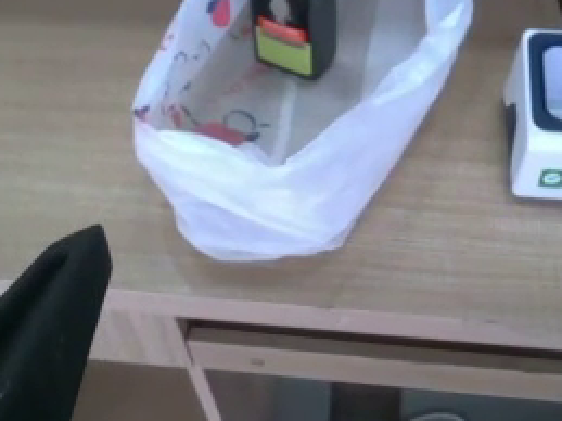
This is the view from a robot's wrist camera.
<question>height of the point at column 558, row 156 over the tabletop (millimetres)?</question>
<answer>44</answer>
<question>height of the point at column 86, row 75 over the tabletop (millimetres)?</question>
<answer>0</answer>
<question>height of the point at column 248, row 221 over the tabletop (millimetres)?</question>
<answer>52</answer>
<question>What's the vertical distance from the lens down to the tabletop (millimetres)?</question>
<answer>415</answer>
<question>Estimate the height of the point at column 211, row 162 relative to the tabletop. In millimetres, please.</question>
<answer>90</answer>
